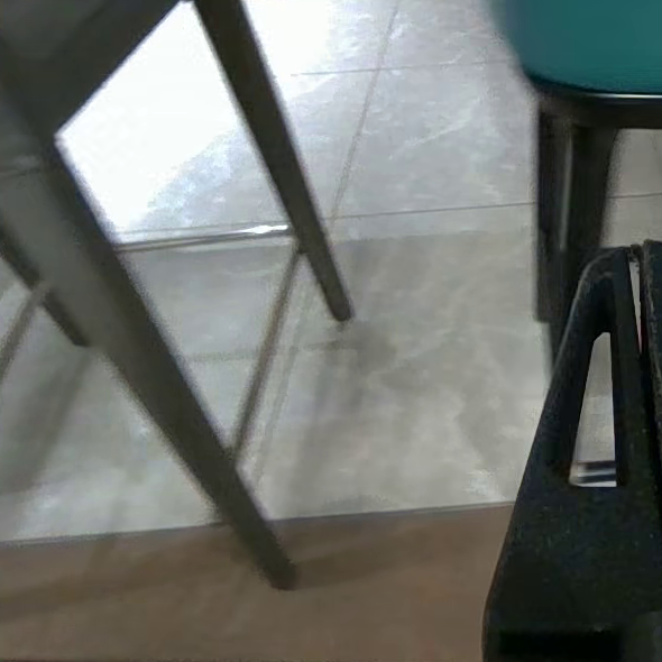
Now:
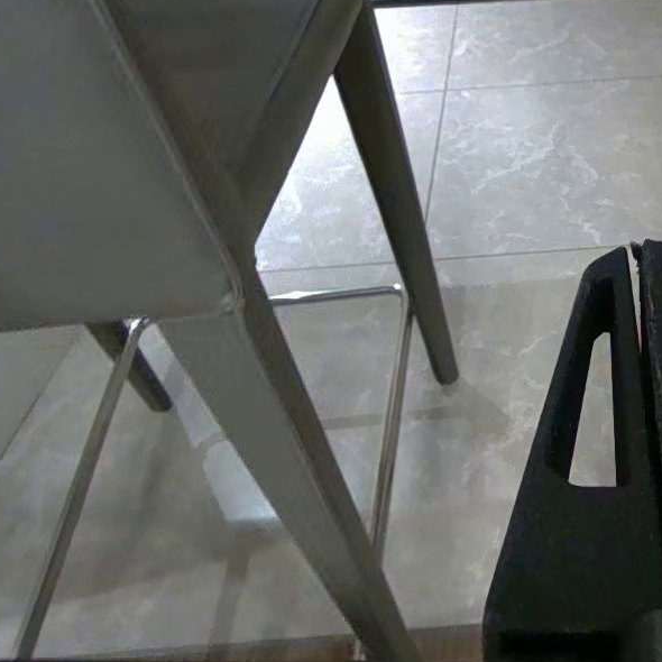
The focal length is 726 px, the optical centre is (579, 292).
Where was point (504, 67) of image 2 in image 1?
[435, 49]
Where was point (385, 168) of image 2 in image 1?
[256, 112]
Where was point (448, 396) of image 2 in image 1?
[342, 331]
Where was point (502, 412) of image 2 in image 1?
[388, 344]
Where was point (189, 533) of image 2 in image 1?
[95, 445]
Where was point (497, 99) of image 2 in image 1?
[424, 77]
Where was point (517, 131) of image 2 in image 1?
[438, 105]
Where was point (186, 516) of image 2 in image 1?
[94, 431]
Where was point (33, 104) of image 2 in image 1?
out of view
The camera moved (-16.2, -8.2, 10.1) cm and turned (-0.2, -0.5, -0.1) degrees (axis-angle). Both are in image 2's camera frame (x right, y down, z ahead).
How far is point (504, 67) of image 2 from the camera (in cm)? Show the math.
Match in image 1: (435, 49)
Lens distortion: small
With the camera's turn undone = (435, 49) rotated by (0.2, 0.5, 0.1) degrees = (442, 46)
Shift in x = 442 - 504 = -62 px
Pixels from centre = 442 - 579 = -137 px
Depth = (focal length * move right - pixels from centre * move ahead) / shift = (726 * (-16.2) - (-137) * 10.1) / (-62) = (-11761.2 - (-1383.7)) / (-62) = -10377.5 / (-62) = 167.4 cm
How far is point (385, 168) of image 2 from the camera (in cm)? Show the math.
Match in image 1: (256, 112)
Lens distortion: small
With the camera's turn undone = (256, 112) rotated by (0.2, 0.5, 0.1) degrees = (264, 109)
Shift in x = 264 - 385 = -121 px
Pixels from centre = 264 - 579 = -315 px
Depth = (focal length * move right - pixels from centre * move ahead) / shift = (726 * (-16.2) - (-315) * 10.1) / (-121) = (-11761.2 - (-3181.5)) / (-121) = -8579.7 / (-121) = 70.9 cm
